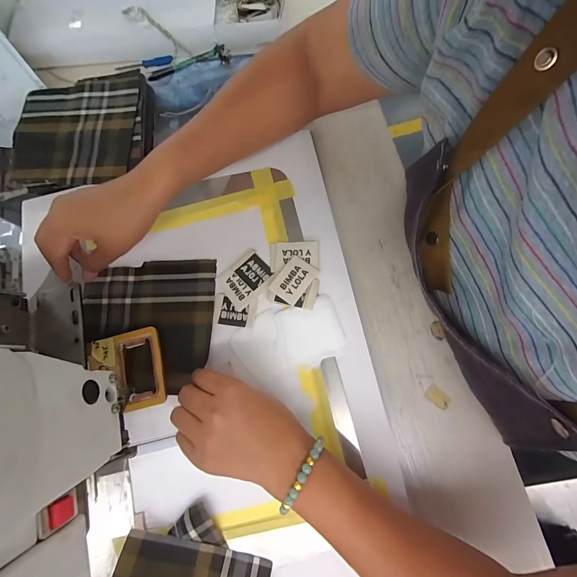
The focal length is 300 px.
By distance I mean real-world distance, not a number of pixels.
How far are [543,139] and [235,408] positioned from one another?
27.1cm

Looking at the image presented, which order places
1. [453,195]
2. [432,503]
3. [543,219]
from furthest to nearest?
1. [432,503]
2. [453,195]
3. [543,219]

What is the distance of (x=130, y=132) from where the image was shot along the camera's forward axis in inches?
14.86

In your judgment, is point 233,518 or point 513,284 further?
point 233,518

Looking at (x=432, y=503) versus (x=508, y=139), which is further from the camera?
(x=432, y=503)

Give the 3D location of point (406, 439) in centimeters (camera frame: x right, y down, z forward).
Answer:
(12.3, 15.6, 31.0)

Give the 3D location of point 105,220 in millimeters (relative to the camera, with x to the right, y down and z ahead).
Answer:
(-177, -66, 287)

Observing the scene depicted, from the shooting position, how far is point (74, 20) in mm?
402

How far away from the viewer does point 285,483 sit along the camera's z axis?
24.6 cm

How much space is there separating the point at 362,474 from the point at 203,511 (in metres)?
0.162

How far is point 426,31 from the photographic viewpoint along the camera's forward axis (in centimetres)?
20.3

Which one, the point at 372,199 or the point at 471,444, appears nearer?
the point at 471,444

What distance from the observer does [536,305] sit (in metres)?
0.193

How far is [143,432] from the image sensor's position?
32.9 cm

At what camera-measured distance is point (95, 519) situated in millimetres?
309

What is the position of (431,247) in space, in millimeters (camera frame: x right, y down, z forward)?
(122, -35, 249)

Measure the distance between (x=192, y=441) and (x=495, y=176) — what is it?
301 mm

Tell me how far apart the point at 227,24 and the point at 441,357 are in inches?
19.87

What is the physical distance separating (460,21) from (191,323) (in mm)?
341

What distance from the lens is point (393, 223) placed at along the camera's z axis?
0.349m

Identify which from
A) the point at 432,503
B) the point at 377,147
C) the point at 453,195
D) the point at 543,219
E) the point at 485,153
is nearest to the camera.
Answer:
the point at 543,219

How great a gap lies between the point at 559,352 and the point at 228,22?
51.7 centimetres

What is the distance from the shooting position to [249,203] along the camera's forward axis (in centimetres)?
35.7
